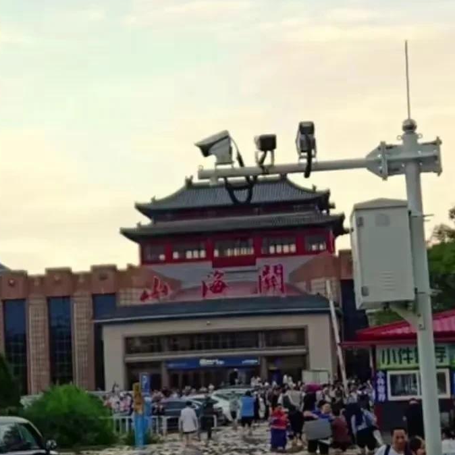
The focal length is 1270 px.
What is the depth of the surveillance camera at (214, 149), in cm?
914.8
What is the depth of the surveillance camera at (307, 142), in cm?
875.8
